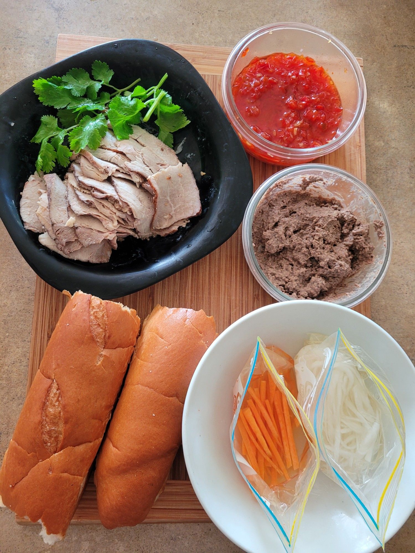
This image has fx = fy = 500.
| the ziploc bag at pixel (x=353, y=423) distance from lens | 33.9 centimetres |
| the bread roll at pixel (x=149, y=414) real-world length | 16.6 centimetres |
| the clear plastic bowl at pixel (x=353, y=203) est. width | 11.8 centimetres |
